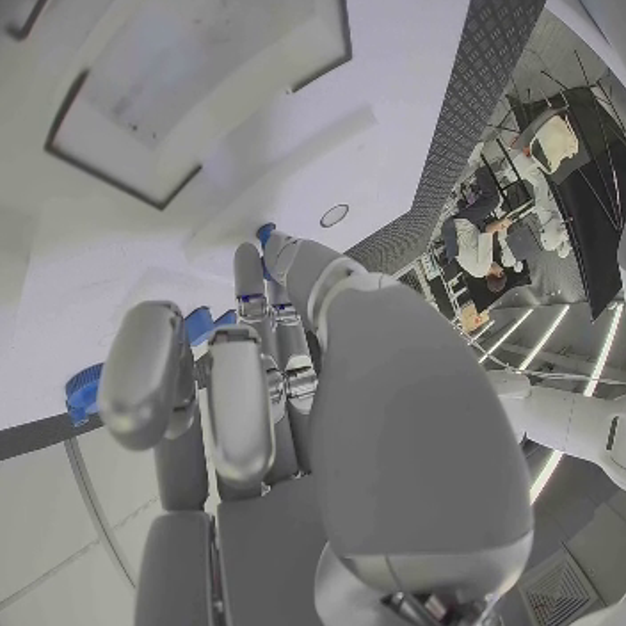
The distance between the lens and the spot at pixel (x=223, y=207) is 10.1 cm.
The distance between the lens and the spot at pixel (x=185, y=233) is 10.2 cm.
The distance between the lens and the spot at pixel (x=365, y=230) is 22.0 cm.
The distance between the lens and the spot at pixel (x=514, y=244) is 164.2 cm.
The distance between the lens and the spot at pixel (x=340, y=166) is 11.8 cm.
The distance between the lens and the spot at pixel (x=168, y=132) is 5.6 cm.
